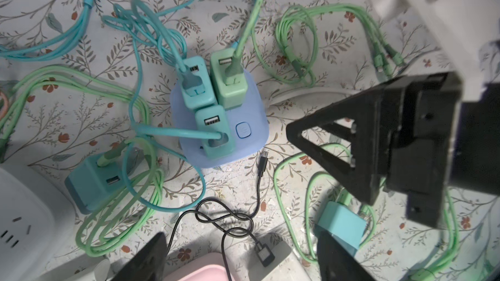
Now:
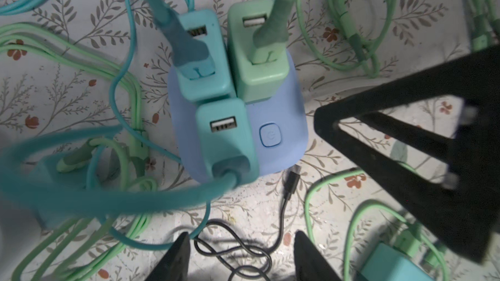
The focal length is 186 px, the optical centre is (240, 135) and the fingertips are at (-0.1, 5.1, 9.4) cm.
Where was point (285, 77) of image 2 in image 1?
[247, 91]
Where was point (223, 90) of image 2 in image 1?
[210, 101]
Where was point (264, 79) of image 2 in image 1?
[233, 93]
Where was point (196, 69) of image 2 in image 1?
[195, 90]
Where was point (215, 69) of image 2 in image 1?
[205, 89]
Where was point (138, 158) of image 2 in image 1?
[150, 155]
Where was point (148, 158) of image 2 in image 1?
[156, 156]
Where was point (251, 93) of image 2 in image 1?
[227, 103]
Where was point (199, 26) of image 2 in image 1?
[193, 65]
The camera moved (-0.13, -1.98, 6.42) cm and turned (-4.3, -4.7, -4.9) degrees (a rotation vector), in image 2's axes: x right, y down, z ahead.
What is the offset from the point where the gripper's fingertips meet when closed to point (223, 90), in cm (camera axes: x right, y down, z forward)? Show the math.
Same point in image 1: (210, 101)
Lens distortion: small
Without the rotation = (210, 101) rotated by (4.3, 4.7, 4.9) degrees = (229, 85)
Shift in x = 229 - 223 = 6 px, too small to triangulate
Depth ≈ 9.1 cm
Right of the camera = (x - centre x) · depth / focal length = (223 - 240) · 9.1 / 186 = -0.8 cm
Down from the camera = (y - centre y) · depth / focal length = (90 - 135) · 9.1 / 186 = -2.2 cm
From the fingertips = (right, down, depth) - fingertips = (-0.8, -2.2, 9.1) - (-0.1, 5.1, 9.4) = (-0.7, -7.3, -0.3) cm
Is that point where the fingertips would close? no
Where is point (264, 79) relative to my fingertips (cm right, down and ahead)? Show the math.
Same point in image 1: (233, 93)
Lens distortion: small
Without the rotation = (233, 93) rotated by (4.3, 4.7, 4.9) degrees = (253, 78)
Shift in x = 253 - 264 = -11 px
Pixels from centre = 253 - 240 = 13 px
Depth = (focal length · move right - pixels from centre · move ahead) / shift = (186 · (-0.13) - 13 · 6.42) / (-11) = (-24.18 - 83.46) / (-11) = -107.64 / (-11) = 9.8 cm
Right of the camera ≈ 1.2 cm
Down from the camera ≈ -2.8 cm
From the fingertips = (right, down, depth) - fingertips = (1.2, -2.8, 9.8) - (-0.1, 5.1, 9.4) = (1.3, -7.9, 0.4) cm
Is that point where the fingertips would close? no
